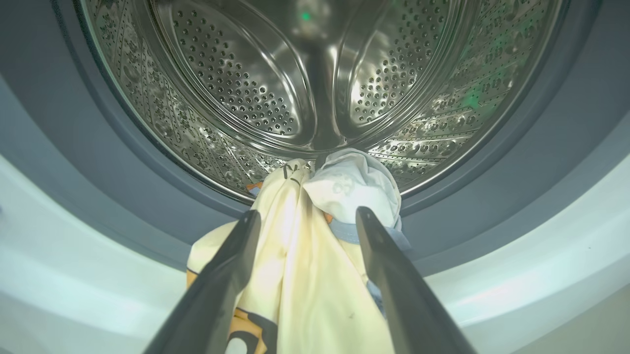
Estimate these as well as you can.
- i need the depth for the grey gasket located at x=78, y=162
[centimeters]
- Somewhere near 10.7 cm.
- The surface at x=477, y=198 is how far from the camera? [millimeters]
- Approximately 199 mm.
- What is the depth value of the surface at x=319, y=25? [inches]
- Estimated at 14.7 in.
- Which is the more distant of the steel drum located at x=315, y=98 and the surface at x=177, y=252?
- It would be the steel drum located at x=315, y=98.
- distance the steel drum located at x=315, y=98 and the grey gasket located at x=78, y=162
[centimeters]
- 38.4 cm
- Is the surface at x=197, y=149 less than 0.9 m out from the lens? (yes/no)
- Yes
